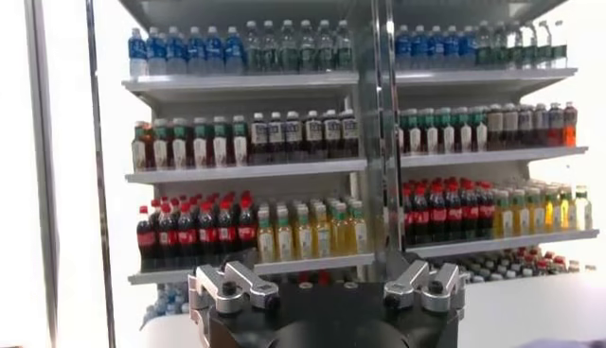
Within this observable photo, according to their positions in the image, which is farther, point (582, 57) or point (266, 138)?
point (582, 57)

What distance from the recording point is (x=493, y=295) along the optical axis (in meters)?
0.613

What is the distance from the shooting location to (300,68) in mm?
1238

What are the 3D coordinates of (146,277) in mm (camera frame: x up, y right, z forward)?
(-344, -550, 1088)

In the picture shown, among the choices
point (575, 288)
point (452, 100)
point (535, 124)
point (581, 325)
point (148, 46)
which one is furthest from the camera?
point (452, 100)

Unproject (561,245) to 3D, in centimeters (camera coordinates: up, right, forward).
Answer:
(-33.7, 131.7, 157.4)

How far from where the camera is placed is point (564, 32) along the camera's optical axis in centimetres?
135.0

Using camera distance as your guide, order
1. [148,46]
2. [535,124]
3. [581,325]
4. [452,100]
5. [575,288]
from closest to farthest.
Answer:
[581,325] → [575,288] → [148,46] → [535,124] → [452,100]

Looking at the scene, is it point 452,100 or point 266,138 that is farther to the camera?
point 452,100

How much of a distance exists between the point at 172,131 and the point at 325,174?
70.8 centimetres

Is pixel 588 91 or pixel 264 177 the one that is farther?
pixel 588 91

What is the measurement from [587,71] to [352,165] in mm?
1535

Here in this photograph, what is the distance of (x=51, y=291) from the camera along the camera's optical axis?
1.627m

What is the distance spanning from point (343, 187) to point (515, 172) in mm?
948

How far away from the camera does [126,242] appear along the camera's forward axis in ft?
5.093

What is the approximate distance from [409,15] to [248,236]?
4.148ft

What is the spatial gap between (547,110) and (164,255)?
1650 millimetres

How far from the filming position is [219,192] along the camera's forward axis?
1442mm

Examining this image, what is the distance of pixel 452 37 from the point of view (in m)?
1.305

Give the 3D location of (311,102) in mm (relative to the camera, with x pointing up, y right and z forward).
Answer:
(355, 37, 1451)

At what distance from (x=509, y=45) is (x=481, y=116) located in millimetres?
367

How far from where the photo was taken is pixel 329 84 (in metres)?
1.212

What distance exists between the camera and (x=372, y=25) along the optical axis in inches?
42.23
